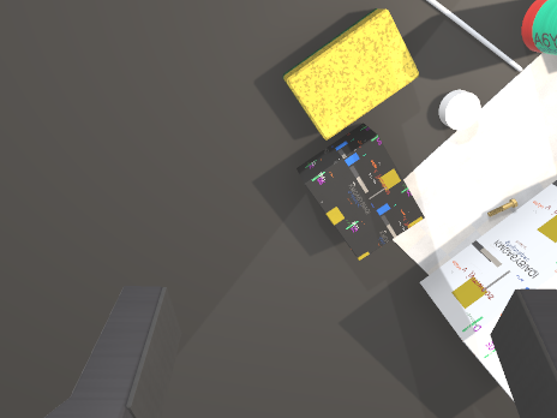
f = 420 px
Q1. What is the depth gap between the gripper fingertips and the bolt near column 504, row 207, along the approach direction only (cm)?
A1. Approximately 28.6 cm.

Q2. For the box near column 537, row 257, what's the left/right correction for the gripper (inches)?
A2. Right by 8.9 in.

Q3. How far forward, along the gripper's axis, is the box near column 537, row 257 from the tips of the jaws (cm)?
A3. Approximately 21.9 cm.

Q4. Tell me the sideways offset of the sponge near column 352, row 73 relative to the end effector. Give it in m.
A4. Right by 0.031 m.

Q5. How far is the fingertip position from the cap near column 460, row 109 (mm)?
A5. Approximately 350 mm.

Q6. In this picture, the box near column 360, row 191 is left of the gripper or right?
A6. Right.

